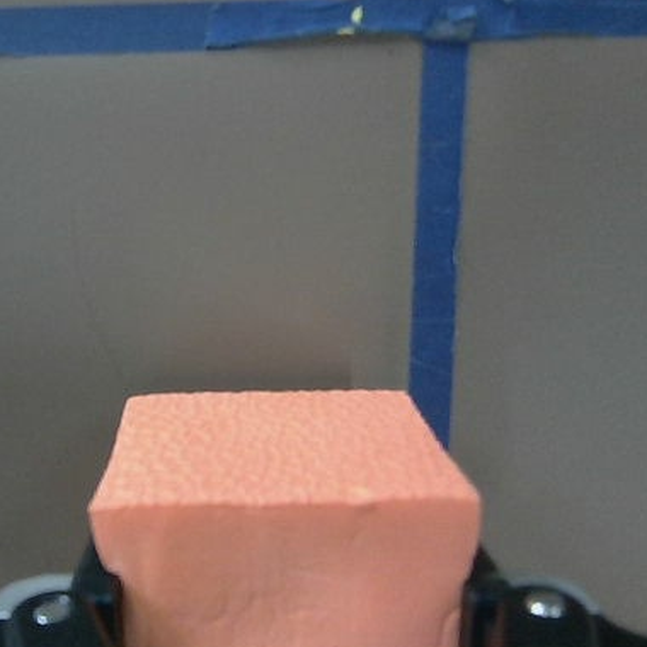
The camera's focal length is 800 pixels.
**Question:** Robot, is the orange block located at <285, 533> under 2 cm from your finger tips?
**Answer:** No

